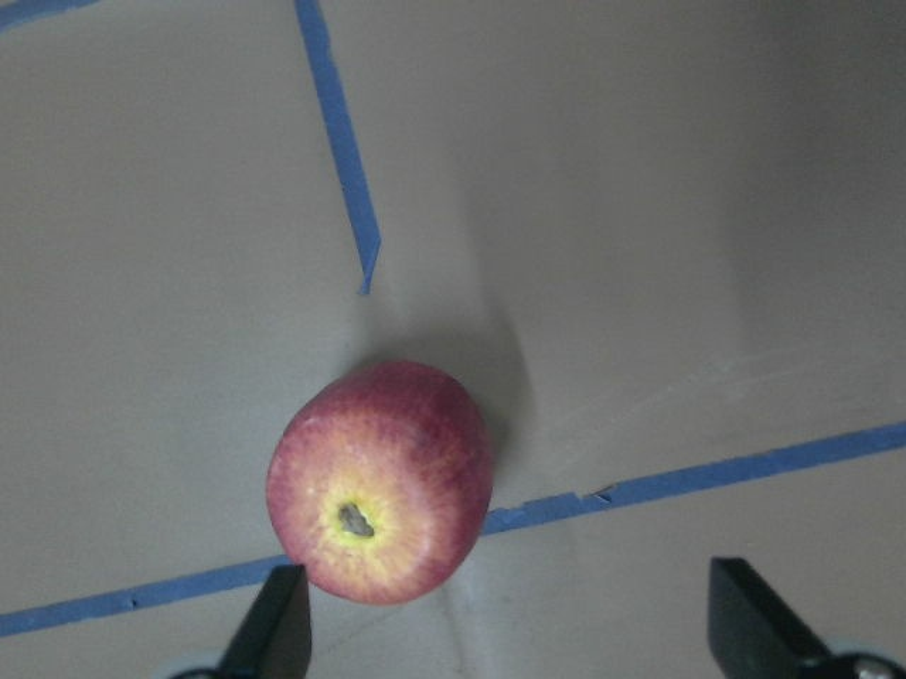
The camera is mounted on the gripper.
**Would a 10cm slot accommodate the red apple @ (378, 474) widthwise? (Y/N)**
Y.

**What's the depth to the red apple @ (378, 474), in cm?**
19.4

